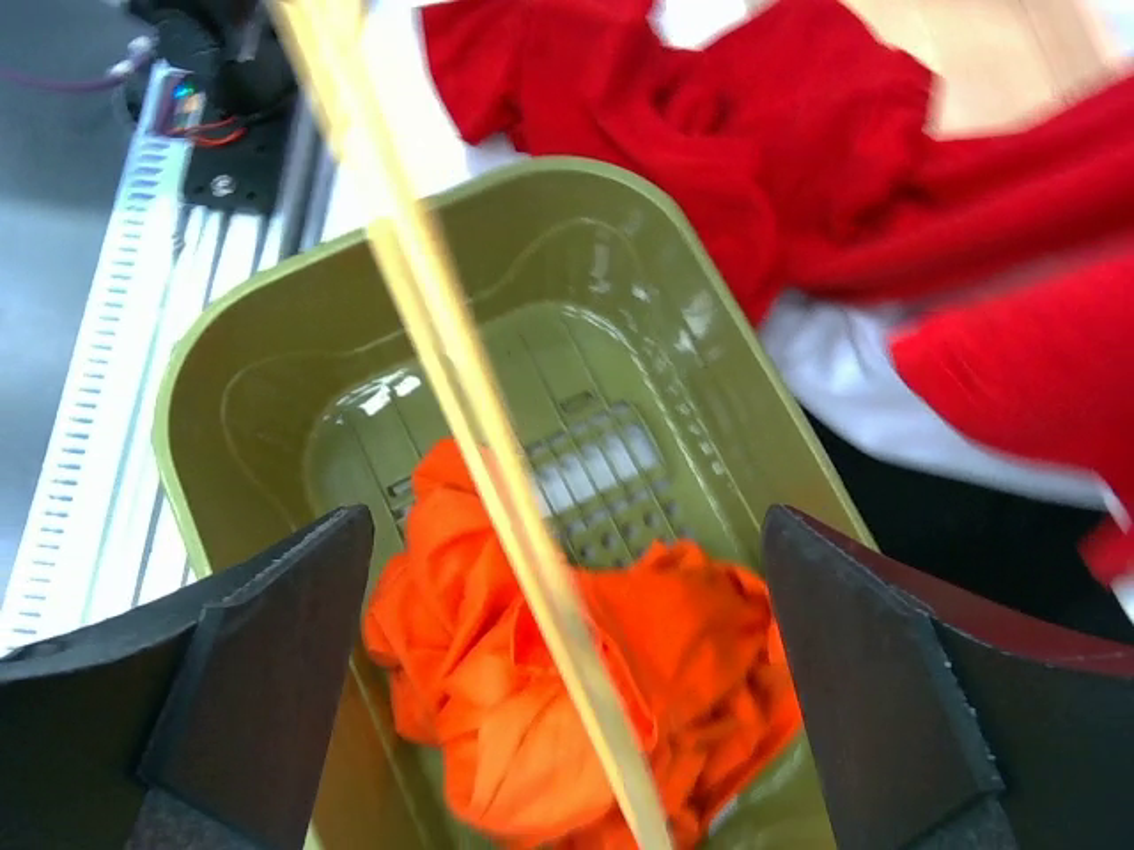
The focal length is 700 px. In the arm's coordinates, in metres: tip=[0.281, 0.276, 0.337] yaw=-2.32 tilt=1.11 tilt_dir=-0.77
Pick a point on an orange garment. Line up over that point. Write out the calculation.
Orange garment: pixel (683, 627)
Where the gripper would land: (547, 574)
Offset right in the image: about 0.065 m
Offset up in the image: about -0.030 m
Image right, in the arm's axes = (cos(yaw), sin(yaw)) = (cos(-2.32), sin(-2.32)) = (-0.681, -0.732)
Image up, in the arm's axes = (-sin(yaw), cos(yaw)) = (0.732, -0.681)
Move = offset right * image right + offset up * image up = 0.065 * (-0.681, -0.732) + (-0.030) * (0.732, -0.681) = (-0.066, -0.027) m
New position = tip + move = (0.281, 0.276) + (-0.066, -0.027) = (0.215, 0.249) m
Length of the move = sqrt((-0.066)^2 + (-0.027)^2) = 0.071 m
Lined up already (within 0.02 m)? 0.071 >= 0.02, so no
